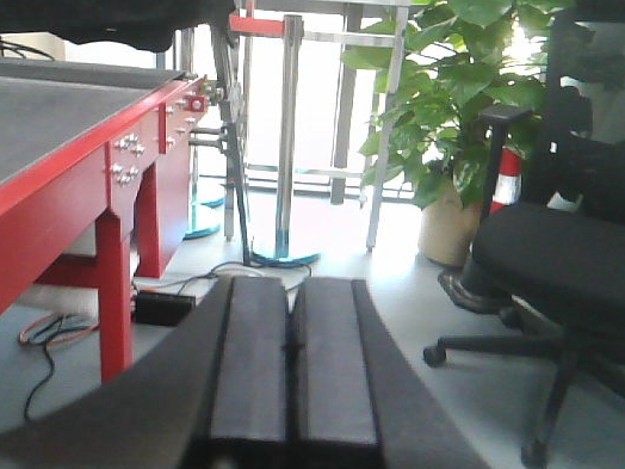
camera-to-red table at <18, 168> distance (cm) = 56.5
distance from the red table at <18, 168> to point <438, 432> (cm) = 58.4
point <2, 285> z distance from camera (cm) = 48.8
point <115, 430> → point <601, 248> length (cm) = 142.7
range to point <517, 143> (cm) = 179.4
